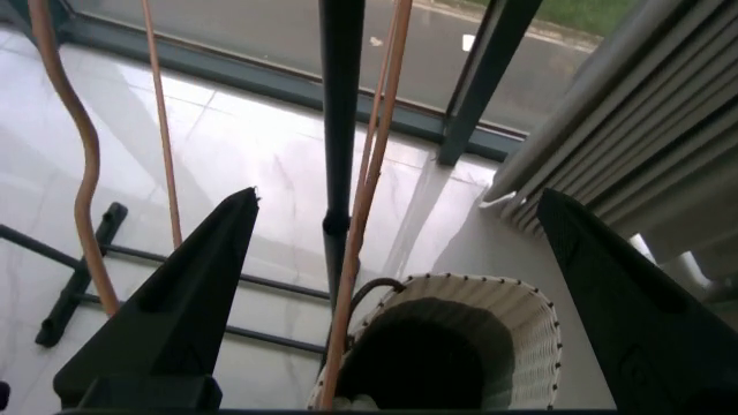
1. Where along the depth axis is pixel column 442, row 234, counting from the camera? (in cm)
121.0
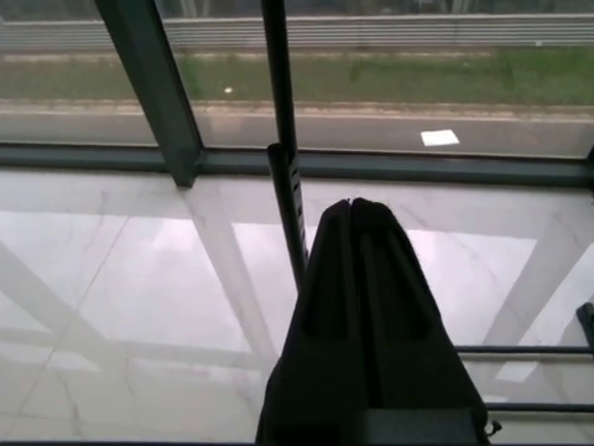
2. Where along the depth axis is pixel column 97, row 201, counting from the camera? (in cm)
154.1
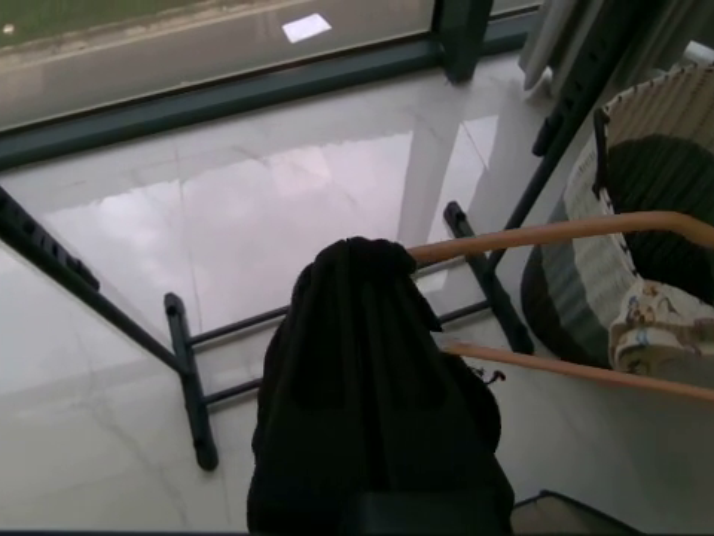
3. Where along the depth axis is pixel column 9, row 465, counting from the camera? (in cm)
95.9
